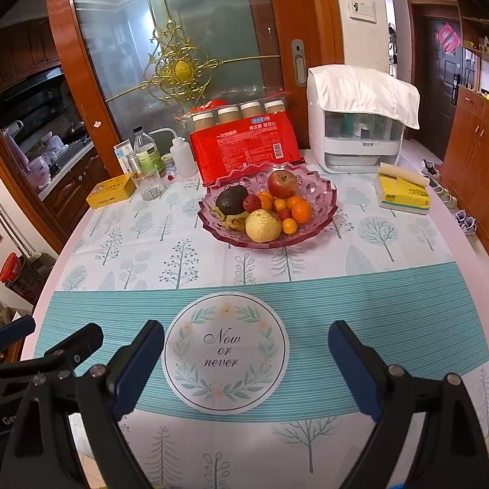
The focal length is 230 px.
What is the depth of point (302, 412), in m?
0.26
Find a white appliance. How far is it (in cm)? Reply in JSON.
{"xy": [361, 109], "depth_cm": 38.9}
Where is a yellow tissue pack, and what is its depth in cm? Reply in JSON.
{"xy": [396, 192], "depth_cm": 42.6}
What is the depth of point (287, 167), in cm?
50.5
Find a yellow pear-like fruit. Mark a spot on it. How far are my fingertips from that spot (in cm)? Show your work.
Where the fingertips would meet: pixel (247, 322), depth ~ 12.9 cm
Yellow pear-like fruit: pixel (263, 225), depth ~ 39.5 cm
Ahead = object depth - fingertip depth = 39.5 - 12.9 = 26.6 cm
Right of the fingertips ~ 2.8 cm
Down from the fingertips ~ -9.5 cm
Total distance = sqrt(ahead**2 + right**2 + down**2) = sqrt(26.6**2 + 2.8**2 + (-9.5)**2) = 28.4 cm
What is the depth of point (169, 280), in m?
0.43
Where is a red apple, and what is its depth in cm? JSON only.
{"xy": [281, 184], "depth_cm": 45.1}
